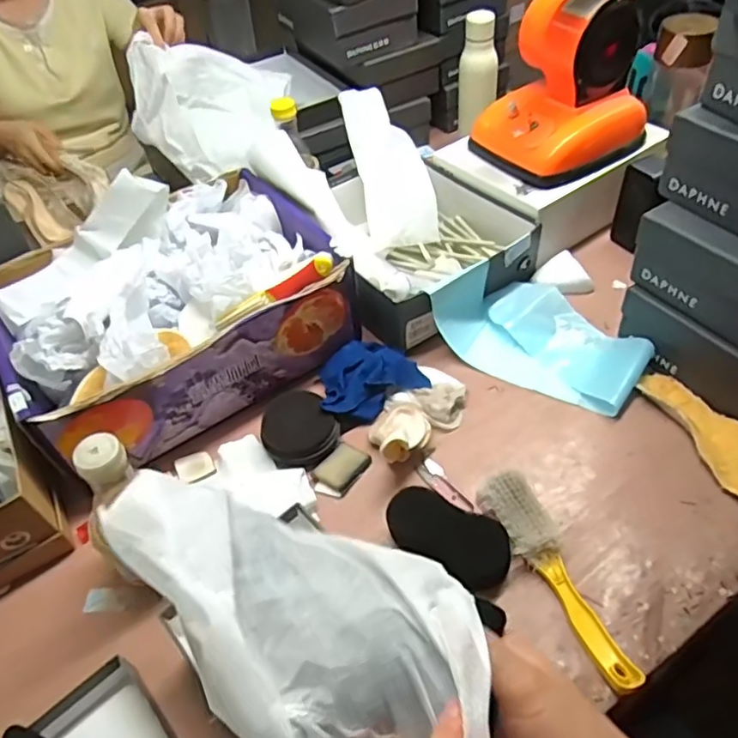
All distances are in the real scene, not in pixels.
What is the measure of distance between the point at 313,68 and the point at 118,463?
0.947 m

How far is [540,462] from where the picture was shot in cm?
68.1

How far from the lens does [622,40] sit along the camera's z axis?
804mm

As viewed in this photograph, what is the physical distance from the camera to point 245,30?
8.156ft

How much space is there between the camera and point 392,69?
1058mm

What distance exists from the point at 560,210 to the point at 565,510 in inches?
21.17

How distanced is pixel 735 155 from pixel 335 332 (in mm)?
472

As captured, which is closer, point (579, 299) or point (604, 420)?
point (604, 420)

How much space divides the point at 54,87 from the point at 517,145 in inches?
35.41

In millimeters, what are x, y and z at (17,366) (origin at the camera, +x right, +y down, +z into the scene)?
(-377, -2, 651)

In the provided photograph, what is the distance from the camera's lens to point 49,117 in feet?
3.903

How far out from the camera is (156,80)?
941 mm

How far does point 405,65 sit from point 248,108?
0.289 m

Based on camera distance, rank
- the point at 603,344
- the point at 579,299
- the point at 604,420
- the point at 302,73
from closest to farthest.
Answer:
the point at 604,420
the point at 603,344
the point at 579,299
the point at 302,73

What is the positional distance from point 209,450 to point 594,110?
0.699 m

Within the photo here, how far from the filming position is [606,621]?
56.1cm

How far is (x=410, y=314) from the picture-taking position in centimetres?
75.2

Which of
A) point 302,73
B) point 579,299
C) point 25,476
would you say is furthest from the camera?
point 302,73

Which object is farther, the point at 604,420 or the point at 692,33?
the point at 692,33

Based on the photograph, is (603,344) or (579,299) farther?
(579,299)

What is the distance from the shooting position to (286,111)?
946 mm

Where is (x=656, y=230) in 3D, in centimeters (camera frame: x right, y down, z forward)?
(31.6, -15.2, 66.5)

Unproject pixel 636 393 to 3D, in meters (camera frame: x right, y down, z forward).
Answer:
(0.320, 0.029, 0.724)
